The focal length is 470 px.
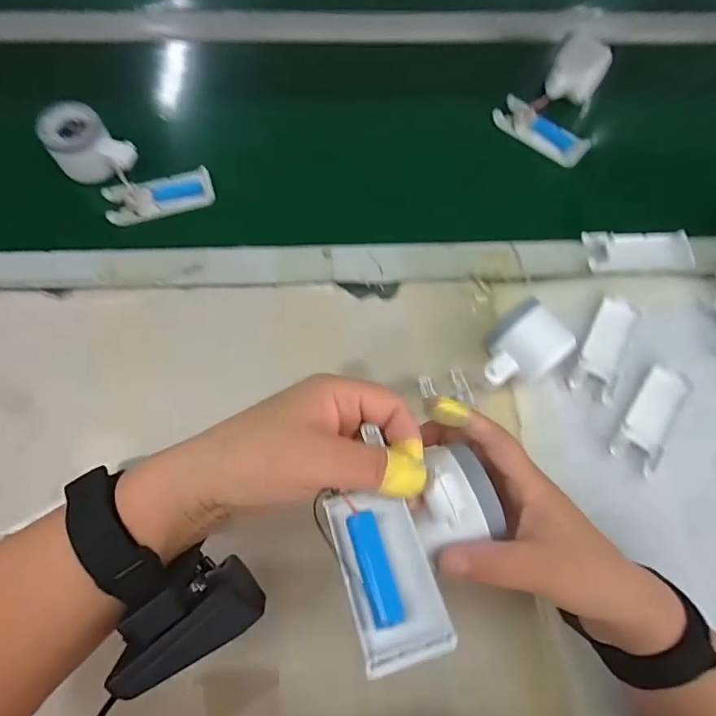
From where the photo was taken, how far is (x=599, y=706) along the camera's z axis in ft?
1.08

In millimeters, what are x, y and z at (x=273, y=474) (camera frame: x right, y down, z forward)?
(-38, 53, 215)

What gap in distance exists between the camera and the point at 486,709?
0.34 meters

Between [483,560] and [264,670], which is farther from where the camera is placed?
[264,670]

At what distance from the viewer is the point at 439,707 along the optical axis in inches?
13.43

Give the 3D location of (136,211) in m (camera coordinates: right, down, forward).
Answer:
(-0.222, -0.147, 0.473)

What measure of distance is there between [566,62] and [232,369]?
46.9 centimetres

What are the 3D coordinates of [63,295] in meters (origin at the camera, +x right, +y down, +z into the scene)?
(-0.275, -0.058, 0.442)

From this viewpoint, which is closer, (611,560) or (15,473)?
(611,560)

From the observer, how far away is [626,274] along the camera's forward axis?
0.46 metres

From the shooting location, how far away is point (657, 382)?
0.42 m

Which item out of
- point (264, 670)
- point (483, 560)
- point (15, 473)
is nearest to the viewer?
point (483, 560)

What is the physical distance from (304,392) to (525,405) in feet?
0.85

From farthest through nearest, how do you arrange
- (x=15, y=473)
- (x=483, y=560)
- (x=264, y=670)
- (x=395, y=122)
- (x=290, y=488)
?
(x=395, y=122)
(x=15, y=473)
(x=264, y=670)
(x=483, y=560)
(x=290, y=488)

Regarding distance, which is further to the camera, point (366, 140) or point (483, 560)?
point (366, 140)

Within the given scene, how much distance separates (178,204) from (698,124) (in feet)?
1.95

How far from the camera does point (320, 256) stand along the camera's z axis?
0.47 meters

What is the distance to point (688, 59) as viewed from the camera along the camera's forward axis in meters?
0.54

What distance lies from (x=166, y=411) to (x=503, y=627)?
32.1 centimetres

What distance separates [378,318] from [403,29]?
16.42 inches

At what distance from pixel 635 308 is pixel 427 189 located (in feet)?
1.06

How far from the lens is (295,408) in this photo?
0.23 m

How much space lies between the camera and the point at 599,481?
15.67 inches
